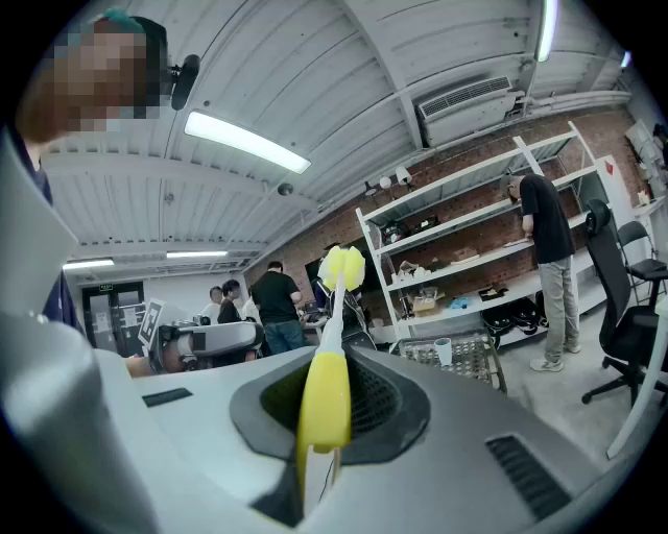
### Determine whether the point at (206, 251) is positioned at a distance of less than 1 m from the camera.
No

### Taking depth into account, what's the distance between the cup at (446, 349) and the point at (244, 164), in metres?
2.38

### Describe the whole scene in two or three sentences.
This is a wide fisheye view of an indoor workspace with a white ceiling, long lights and a brick wall. Several people are around the room, and one in a dark shirt stands by white shelves holding various items. A yellow and white object stands out in the foreground, and black office chairs are on the right.

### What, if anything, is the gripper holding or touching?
Nothing clearly visible

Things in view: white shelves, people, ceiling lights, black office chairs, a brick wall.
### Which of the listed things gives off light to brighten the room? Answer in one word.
Lights

